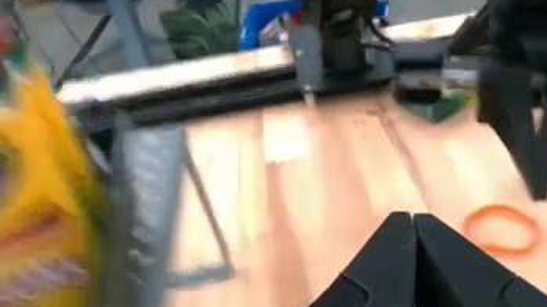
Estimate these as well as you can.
Q1. Looking at this photo, what's the depth of the spot at (x=347, y=75)?
A1. 0.634 m

Q2. Is the spot at (x=129, y=0) more distant from the camera than 5 m? Yes or no?
A2. no

Q3. What distance is the spot at (x=110, y=105) from the camera at?
A3. 0.694 m

Q4. What's the range from the camera to the spot at (x=533, y=174)?
A4. 0.276 m

